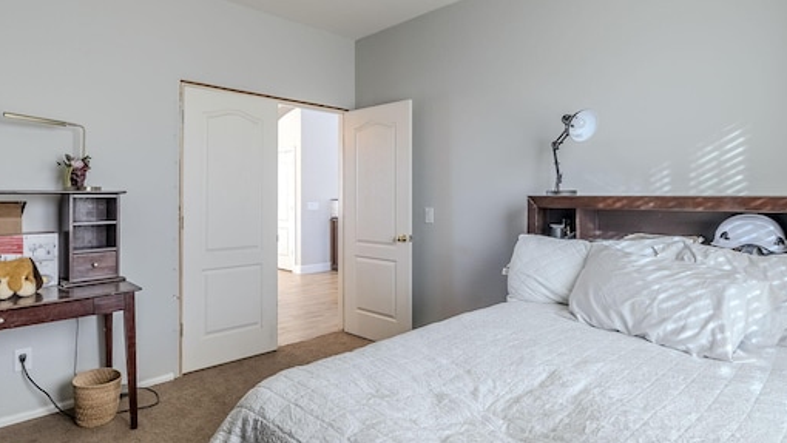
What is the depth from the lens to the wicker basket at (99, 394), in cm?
246.5
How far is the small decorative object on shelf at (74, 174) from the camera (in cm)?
262.5
